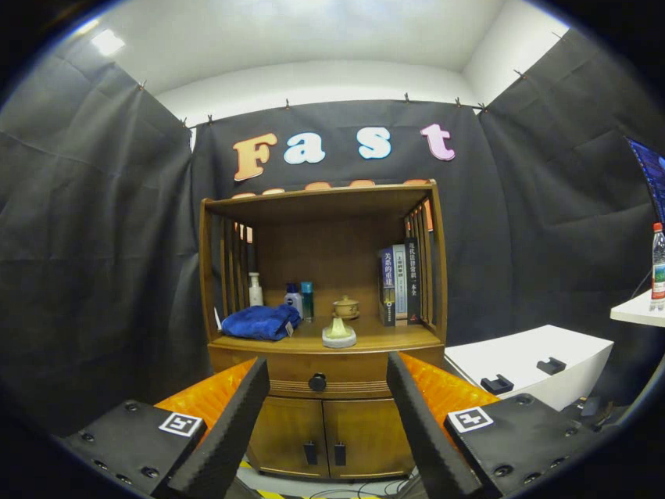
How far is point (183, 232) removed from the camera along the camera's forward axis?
136.0cm

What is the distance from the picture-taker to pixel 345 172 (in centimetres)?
142.0

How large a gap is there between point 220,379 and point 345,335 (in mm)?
486

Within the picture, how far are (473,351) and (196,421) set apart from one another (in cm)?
87.7

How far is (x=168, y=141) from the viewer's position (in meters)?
1.279

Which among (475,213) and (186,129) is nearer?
(475,213)

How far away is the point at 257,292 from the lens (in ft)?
2.781

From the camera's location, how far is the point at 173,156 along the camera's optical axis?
1337 millimetres

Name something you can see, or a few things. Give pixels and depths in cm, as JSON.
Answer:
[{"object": "cabinet", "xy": [326, 426], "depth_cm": 52.6}, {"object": "blue cloth", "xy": [261, 321], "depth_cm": 62.3}]

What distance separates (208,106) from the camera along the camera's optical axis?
172.3 centimetres

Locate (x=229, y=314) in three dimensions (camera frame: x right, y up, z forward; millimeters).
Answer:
(-306, -218, 695)

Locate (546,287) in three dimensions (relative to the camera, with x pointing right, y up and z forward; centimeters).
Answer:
(111.6, -21.3, 96.6)

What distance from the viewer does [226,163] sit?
154.0 centimetres

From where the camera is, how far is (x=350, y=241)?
0.955m

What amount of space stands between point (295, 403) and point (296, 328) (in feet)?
0.901

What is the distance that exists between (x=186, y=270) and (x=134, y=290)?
432 mm

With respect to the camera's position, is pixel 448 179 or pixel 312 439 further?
pixel 448 179
